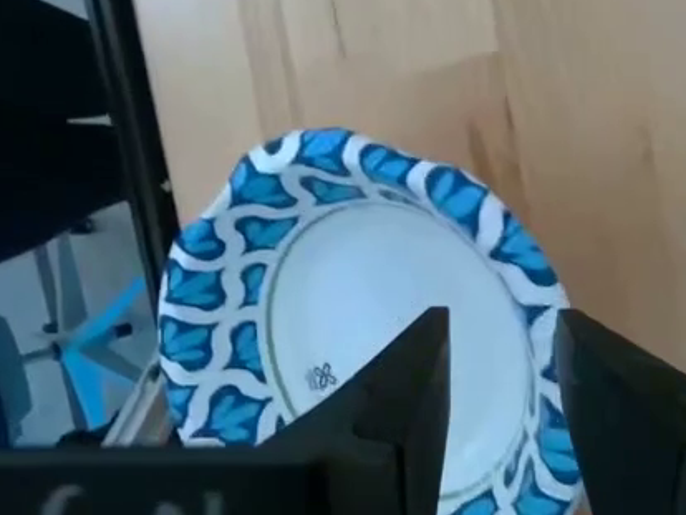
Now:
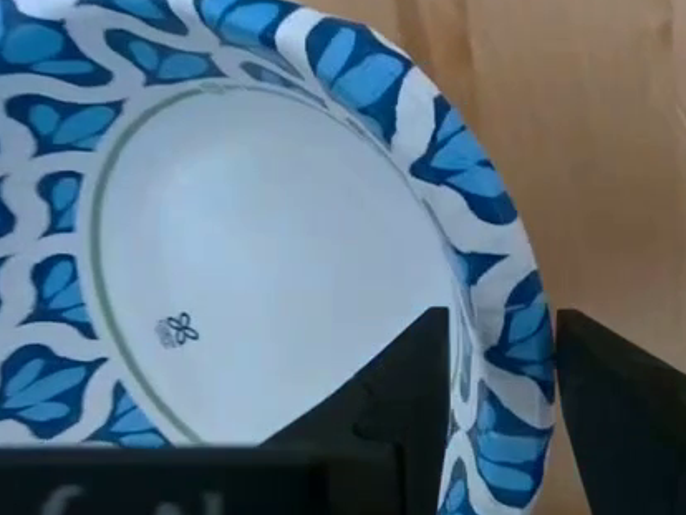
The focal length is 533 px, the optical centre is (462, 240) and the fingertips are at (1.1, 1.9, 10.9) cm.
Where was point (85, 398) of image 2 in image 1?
[259, 425]
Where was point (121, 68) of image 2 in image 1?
[304, 197]
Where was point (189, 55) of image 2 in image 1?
[347, 187]
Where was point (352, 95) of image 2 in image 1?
[452, 211]
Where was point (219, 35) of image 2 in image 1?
[370, 177]
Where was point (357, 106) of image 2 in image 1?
[455, 218]
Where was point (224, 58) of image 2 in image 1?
[369, 188]
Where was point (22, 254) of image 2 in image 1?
[226, 320]
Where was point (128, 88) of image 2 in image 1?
[304, 208]
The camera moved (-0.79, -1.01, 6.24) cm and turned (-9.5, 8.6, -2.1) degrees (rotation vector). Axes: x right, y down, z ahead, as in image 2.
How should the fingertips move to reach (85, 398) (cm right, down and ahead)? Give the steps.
Match in image 1: (259, 425)
Lens distortion: small
Without the rotation = (259, 425) rotated by (9.5, -8.6, 2.1) degrees = (167, 331)
Shift in x = 167 - 85 = 82 px
Pixels from centre = 167 - 462 = -295 px
Depth = (focal length · move right - pixels from centre · move ahead) / shift = (533 · (-0.79) - (-295) · 6.24) / 82 = (-421.07 - (-1840.8)) / 82 = 1419.73 / 82 = 17.3 cm
Right of the camera ≈ -12.4 cm
Down from the camera ≈ 5.2 cm
Offset = (right, down, depth) - fingertips = (-12.4, 5.2, 17.3) - (1.1, 1.9, 10.9) = (-13.5, 3.3, 6.4) cm
Would the fingertips close on that exact spot? no
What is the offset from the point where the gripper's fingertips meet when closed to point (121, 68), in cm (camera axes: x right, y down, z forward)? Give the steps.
Match in image 1: (304, 197)
Lens distortion: small
Without the rotation = (304, 197) rotated by (9.5, -8.6, 2.1) degrees = (209, 93)
Shift in x = 209 - 121 = 88 px
Pixels from centre = 209 - 462 = -253 px
Depth = (focal length · move right - pixels from centre · move ahead) / shift = (533 · (-0.79) - (-253) · 6.24) / 88 = (-421.07 - (-1578.72)) / 88 = 1157.65 / 88 = 13.2 cm
Right of the camera ≈ -8.6 cm
Down from the camera ≈ -4.3 cm
Offset = (right, down, depth) - fingertips = (-8.6, -4.3, 13.2) - (1.1, 1.9, 10.9) = (-9.7, -6.2, 2.3) cm
Would the fingertips close on that exact spot? no
